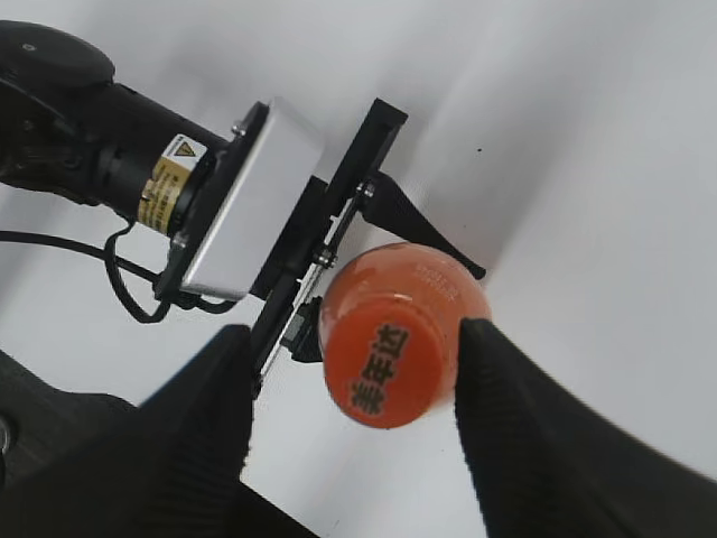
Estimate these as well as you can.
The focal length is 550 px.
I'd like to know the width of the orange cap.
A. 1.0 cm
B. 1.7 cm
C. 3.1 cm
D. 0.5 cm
C. 3.1 cm
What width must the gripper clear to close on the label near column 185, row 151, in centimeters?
1.6 cm
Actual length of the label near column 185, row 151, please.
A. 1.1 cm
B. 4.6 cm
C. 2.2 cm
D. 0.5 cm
B. 4.6 cm
